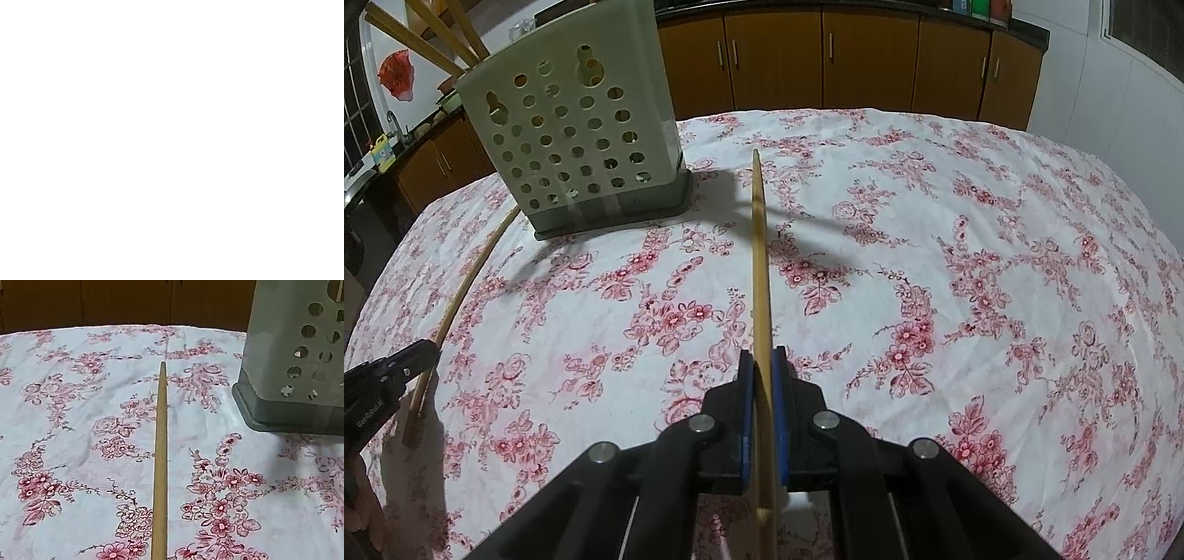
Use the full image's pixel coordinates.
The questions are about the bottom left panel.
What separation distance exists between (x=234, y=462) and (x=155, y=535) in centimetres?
7.4

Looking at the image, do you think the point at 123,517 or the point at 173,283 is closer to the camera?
the point at 123,517

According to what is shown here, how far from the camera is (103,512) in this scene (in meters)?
0.15

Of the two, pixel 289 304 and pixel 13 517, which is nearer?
pixel 13 517

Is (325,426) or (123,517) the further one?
(325,426)

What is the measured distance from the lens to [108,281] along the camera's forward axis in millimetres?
1257

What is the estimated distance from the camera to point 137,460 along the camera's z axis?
7.03 inches

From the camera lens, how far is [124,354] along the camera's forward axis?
0.933 ft

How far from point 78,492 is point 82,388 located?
103mm

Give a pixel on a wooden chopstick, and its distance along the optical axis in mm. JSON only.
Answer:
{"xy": [159, 471], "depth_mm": 159}

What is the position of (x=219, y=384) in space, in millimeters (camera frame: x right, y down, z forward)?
(38, -29, 255)

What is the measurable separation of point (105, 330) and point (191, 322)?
1.14m

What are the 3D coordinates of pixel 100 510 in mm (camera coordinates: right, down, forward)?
(-35, 43, 149)

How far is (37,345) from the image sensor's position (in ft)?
0.98

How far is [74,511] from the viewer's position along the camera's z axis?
14.7cm

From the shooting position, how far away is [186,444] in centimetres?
19.3

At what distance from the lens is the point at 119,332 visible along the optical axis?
327mm

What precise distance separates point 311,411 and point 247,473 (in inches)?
2.87
